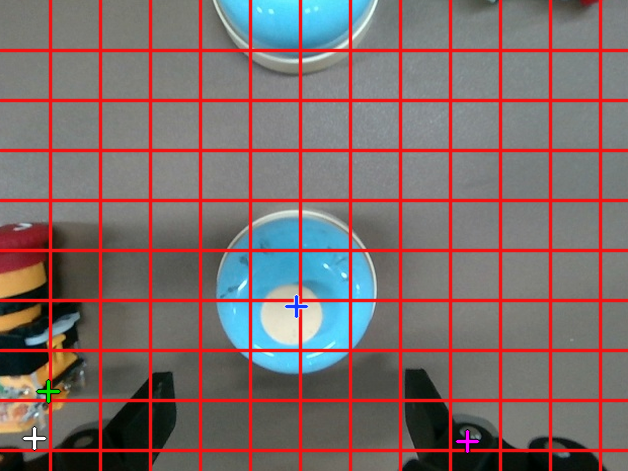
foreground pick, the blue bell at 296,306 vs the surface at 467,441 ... The surface at 467,441
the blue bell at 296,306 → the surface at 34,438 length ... 6 inches
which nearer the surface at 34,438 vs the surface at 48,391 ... The surface at 48,391
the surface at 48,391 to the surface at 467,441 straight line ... 6 inches
